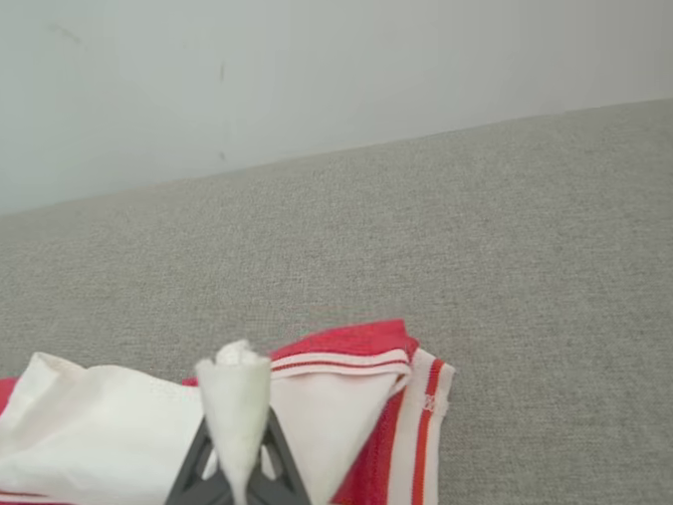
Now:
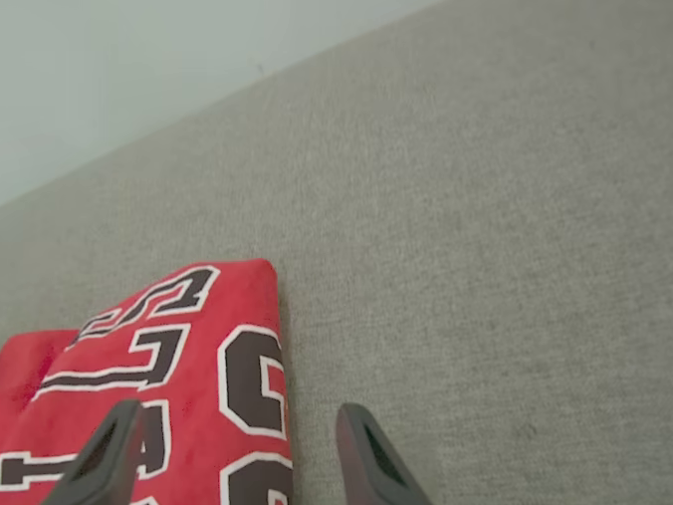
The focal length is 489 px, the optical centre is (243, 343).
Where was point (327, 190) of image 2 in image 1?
[229, 306]
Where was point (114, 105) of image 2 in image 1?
[74, 157]
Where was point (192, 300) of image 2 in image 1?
moved
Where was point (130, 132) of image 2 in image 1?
[86, 185]
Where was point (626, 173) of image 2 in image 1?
[485, 354]
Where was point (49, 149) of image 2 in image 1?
[0, 183]
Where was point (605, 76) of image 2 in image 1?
[488, 256]
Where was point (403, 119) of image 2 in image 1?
[312, 253]
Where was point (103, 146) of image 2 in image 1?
[55, 192]
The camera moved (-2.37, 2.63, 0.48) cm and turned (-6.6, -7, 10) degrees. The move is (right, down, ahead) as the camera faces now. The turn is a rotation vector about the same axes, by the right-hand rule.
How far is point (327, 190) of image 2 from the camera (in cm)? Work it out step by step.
Match in image 1: (229, 306)
Lens distortion: small
With the camera's turn undone = (229, 306) rotated by (6.6, 7, -10) degrees = (278, 246)
Shift in y = 246 - 190 = 56 px
Pixels from centre = 246 - 343 = -97 px
Depth = (focal length · move down - pixels from centre · move ahead) / shift = (489 · 2.63 - (-97) · 0.48) / 56 = (1286.07 - (-46.56)) / 56 = 1332.63 / 56 = 23.8 cm
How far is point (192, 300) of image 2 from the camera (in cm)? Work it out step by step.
Match in image 1: it moved, so can't triangulate
Estimated depth ≈ 18.6 cm
